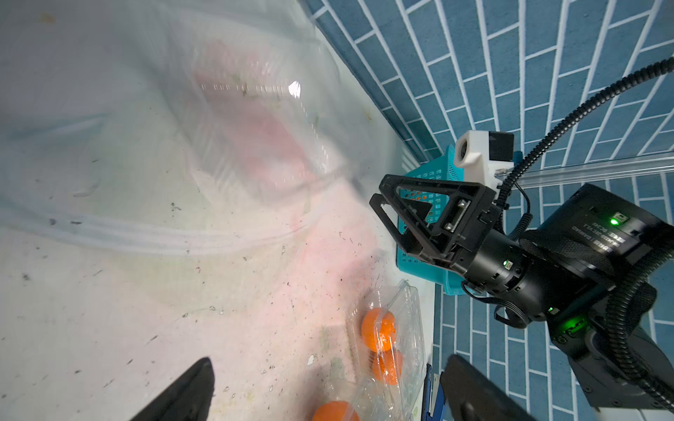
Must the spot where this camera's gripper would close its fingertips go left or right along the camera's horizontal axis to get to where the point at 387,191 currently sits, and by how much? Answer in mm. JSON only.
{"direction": "right", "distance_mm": 59}

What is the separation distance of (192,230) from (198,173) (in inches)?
1.75

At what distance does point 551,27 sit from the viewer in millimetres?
314

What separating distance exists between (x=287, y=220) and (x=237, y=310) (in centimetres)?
10.0

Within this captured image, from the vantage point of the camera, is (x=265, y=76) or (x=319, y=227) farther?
(x=319, y=227)

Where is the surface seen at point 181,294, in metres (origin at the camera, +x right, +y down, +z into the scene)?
(-0.115, 0.050, 0.183)

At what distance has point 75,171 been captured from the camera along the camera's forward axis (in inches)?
5.55

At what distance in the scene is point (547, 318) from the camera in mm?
202

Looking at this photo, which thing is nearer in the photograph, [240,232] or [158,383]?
[158,383]

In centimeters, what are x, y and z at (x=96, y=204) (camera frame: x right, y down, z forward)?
(-14.6, -1.3, 14.8)

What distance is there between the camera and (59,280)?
5.32 inches

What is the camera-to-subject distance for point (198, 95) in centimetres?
19.7

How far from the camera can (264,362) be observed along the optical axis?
0.788ft

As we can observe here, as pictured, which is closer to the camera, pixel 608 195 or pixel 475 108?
pixel 608 195

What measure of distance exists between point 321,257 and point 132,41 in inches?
9.89

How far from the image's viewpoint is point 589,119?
45.6cm

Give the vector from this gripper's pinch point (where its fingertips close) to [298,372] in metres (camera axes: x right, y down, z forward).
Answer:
(-0.036, 0.109, 0.179)

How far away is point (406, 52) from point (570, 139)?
1.434 ft

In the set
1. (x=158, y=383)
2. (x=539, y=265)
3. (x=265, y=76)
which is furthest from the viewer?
(x=265, y=76)

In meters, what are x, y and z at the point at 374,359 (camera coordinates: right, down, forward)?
(0.076, 0.210, 0.395)

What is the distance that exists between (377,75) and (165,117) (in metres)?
0.36

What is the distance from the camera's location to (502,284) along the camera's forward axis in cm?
20.6

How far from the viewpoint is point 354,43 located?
1.217ft

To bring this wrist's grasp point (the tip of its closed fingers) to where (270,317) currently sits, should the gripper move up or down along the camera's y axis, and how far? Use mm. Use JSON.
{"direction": "down", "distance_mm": 40}

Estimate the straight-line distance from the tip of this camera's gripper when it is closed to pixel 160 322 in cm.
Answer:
14.6

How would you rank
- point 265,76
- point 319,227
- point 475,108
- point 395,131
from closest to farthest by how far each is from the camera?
point 265,76, point 319,227, point 475,108, point 395,131

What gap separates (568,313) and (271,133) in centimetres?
31.2
